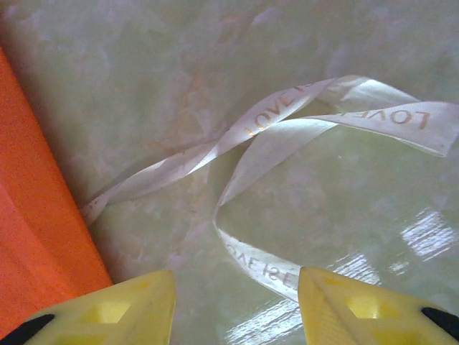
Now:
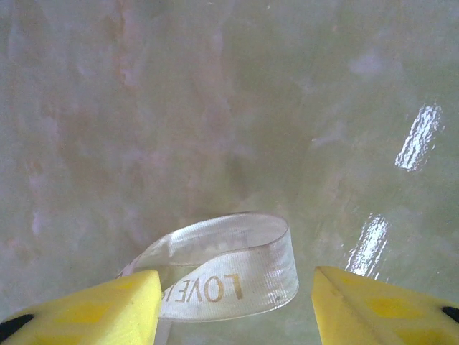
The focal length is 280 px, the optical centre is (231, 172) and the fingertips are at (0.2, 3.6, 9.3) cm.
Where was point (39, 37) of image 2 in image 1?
out of view
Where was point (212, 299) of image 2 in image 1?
[397, 121]
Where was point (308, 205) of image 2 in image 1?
out of view
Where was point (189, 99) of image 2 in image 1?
out of view
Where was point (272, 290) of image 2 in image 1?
[444, 137]
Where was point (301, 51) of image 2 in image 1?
out of view
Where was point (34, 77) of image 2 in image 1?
out of view
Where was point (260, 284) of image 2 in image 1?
[441, 126]
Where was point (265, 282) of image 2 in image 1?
[445, 127]
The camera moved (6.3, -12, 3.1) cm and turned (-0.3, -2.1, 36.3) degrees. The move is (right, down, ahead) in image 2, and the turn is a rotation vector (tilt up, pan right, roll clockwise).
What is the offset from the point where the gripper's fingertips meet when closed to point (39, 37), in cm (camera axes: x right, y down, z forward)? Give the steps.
Match in image 1: out of view, so can't triangulate
Depth by eye ≈ 11.4 cm
Right of the camera = (x - centre x) * depth / focal length = (39 - 231) * 11.4 / 280 = -7.8 cm
Down from the camera = (y - centre y) * depth / focal length = (37 - 172) * 11.4 / 280 = -5.5 cm
From the fingertips = (right, down, depth) - fingertips = (-7.8, -5.5, 11.4) - (0.2, 3.6, 9.3) = (-8.0, -9.1, 2.1) cm
If I closed now, would that point be between the fingertips? no
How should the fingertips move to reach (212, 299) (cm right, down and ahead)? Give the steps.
Match in image 1: (397, 121)
Lens distortion: small
Without the rotation = (397, 121) rotated by (0.3, 2.1, -36.3) degrees = (346, 25)
Shift in y = 25 - 299 = -274 px
Pixels from centre = 25 - 172 = -147 px
Depth = (focal length * move down - pixels from centre * move ahead) / shift = (280 * (-12) - (-147) * 3.1) / (-274) = (-3360 - (-455.7)) / (-274) = -2904.3 / (-274) = 10.6 cm
Right of the camera = (x - centre x) * depth / focal length = (212 - 231) * 10.6 / 280 = -0.7 cm
Down from the camera = (y - centre y) * depth / focal length = (299 - 172) * 10.6 / 280 = 4.8 cm
From the fingertips = (right, down, depth) - fingertips = (-0.7, 4.8, 10.6) - (0.2, 3.6, 9.3) = (-0.9, 1.2, 1.3) cm
If I closed now, would that point be between the fingertips? maybe
